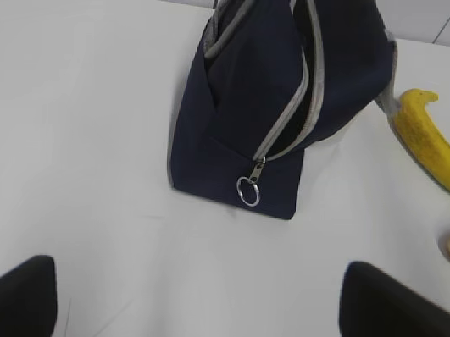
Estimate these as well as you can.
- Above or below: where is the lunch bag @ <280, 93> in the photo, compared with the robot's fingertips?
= above
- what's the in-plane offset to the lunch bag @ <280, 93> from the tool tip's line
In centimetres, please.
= 6.3 right; 2.5 up
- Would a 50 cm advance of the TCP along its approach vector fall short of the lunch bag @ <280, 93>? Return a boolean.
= false
